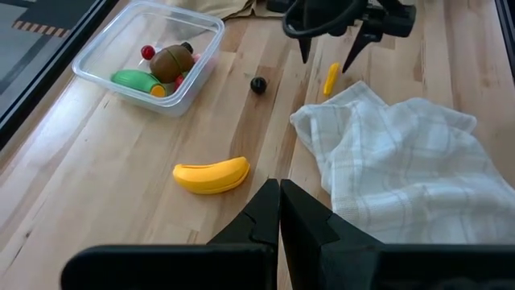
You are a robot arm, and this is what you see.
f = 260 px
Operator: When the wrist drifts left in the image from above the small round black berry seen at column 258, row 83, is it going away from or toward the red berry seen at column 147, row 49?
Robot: toward
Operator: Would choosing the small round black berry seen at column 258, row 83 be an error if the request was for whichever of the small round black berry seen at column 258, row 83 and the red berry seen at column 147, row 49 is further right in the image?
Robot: no
